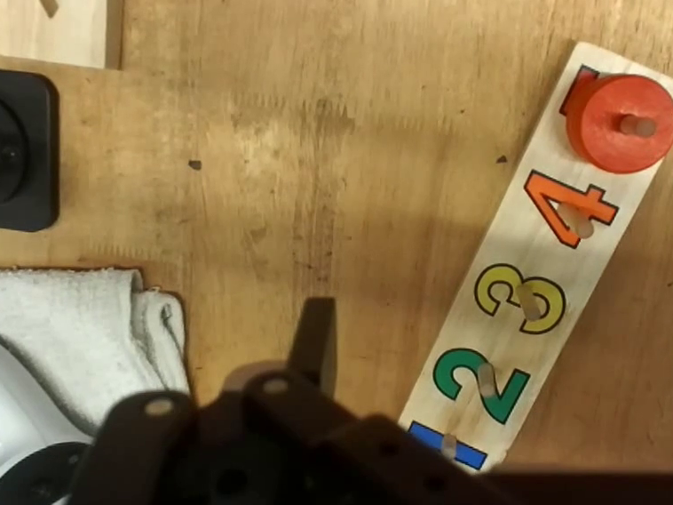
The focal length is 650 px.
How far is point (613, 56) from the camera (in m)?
0.273
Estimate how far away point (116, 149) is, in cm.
31.2
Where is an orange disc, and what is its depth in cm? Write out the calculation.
Location: (618, 97)
Edges: (618, 74), (626, 173)
Span in the image = √((626 - 618)² + (173 - 74)²) = 99 px
Actual span ≈ 3.8 cm
Depth = focal length × actual span / span in the image = 650 × 3.8 / 99 = 24.9 cm
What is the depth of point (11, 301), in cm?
32.1
